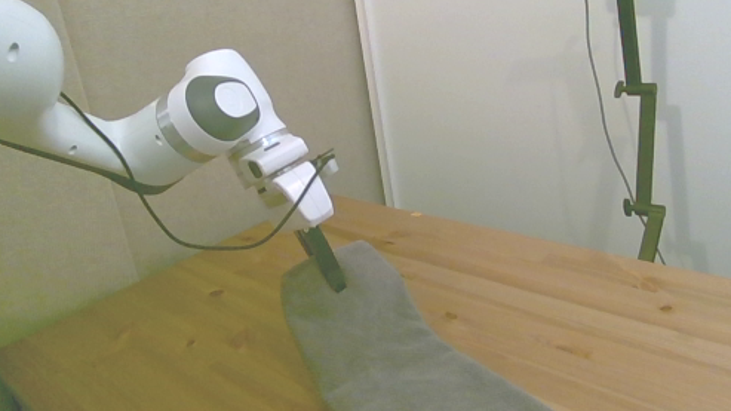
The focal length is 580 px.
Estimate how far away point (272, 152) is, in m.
0.716
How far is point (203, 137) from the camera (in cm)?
65.2
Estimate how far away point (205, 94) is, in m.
0.655
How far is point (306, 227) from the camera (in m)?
0.760
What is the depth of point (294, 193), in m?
0.690
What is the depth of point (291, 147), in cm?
71.2
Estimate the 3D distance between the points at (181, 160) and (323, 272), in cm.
23.8
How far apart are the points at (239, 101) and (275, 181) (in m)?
0.104
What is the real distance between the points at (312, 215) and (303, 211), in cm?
1.2
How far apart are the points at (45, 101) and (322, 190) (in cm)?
30.4
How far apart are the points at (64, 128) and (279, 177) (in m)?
0.230
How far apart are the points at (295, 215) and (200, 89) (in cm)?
19.2
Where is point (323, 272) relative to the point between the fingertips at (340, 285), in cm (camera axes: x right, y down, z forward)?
-2.0, -2.1, -1.0
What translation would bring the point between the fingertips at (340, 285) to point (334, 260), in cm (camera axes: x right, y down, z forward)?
-0.7, -3.6, -0.9
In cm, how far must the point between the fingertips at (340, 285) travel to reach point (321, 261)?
4.7
